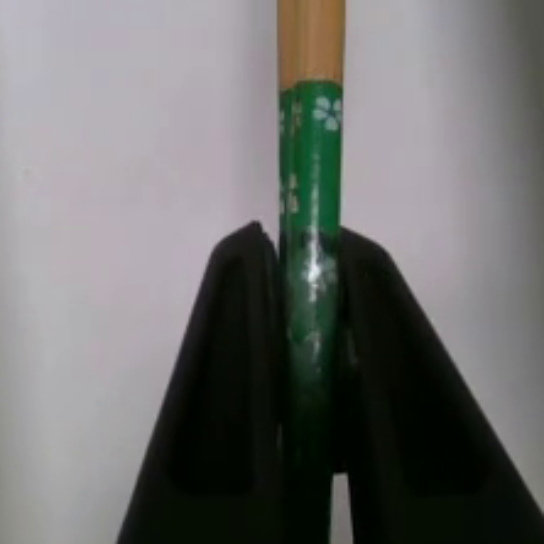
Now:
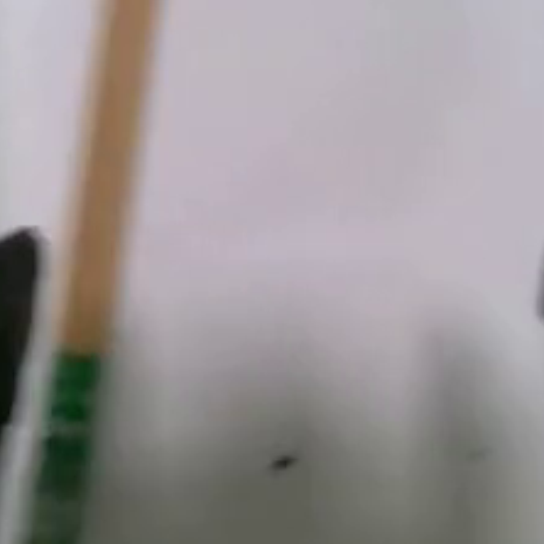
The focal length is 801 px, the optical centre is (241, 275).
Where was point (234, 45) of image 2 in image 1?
[188, 1]
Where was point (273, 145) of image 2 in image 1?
[224, 80]
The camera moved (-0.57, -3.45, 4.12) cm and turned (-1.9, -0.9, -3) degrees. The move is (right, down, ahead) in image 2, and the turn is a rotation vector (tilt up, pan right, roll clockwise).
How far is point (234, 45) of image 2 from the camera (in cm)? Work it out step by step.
Same point in image 1: (188, 1)
Lens distortion: small
With the camera's turn undone = (188, 1) rotated by (1.9, 0.9, 3) degrees = (215, -31)
Parallax in y = -31 - 45 = -76 px
Pixels from centre = -31 - 275 = -306 px
Depth = (focal length · move down - pixels from centre · move ahead) / parallax = (801 · (-3.45) - (-306) · 4.12) / (-76) = (-2763.45 - (-1260.72)) / (-76) = -1502.73 / (-76) = 19.8 cm
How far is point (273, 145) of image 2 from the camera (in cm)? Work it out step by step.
Same point in image 1: (224, 80)
Lens distortion: small
With the camera's turn undone = (224, 80) rotated by (1.9, 0.9, 3) degrees = (248, 51)
Parallax in y = 51 - 145 = -94 px
Pixels from centre = 51 - 275 = -224 px
Depth = (focal length · move down - pixels from centre · move ahead) / parallax = (801 · (-3.45) - (-224) · 4.12) / (-94) = (-2763.45 - (-922.88)) / (-94) = -1840.57 / (-94) = 19.6 cm
